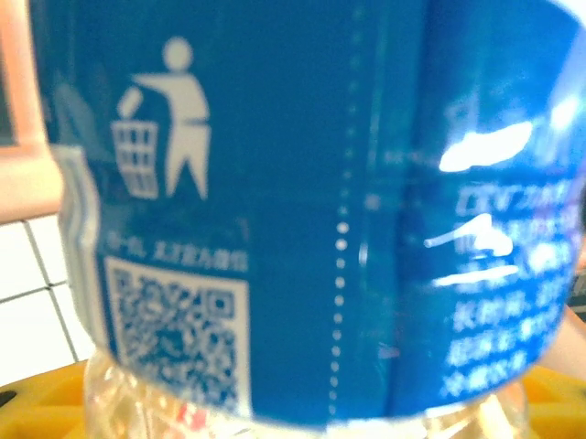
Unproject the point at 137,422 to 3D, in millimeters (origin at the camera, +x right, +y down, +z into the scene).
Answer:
(-28, 37, 67)

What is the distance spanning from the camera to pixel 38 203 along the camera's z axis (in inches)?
17.43

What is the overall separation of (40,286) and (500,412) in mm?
470

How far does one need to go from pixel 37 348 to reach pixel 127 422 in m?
0.396

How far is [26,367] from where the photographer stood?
0.355 meters

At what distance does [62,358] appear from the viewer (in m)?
0.372

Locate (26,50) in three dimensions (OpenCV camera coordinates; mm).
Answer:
(-230, -148, 311)

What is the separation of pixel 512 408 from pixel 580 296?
69.1cm

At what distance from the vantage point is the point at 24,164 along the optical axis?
0.392 metres

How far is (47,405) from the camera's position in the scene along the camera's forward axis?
0.060 meters

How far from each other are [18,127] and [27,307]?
0.190 m

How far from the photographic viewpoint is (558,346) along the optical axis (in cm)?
63.1

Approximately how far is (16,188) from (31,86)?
0.135 m

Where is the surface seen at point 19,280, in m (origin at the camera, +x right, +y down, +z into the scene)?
(-0.303, 0.066, 0.400)

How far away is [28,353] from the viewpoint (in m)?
0.363

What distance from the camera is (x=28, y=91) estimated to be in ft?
1.109

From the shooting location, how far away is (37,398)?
61 mm
